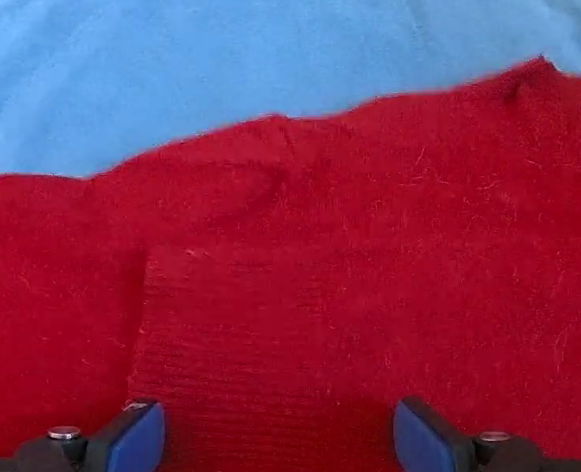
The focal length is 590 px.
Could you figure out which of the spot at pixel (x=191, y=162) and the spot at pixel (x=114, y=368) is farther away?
The spot at pixel (x=191, y=162)

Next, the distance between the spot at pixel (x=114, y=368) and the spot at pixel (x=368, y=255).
3.0 inches

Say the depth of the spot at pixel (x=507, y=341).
5.9 inches

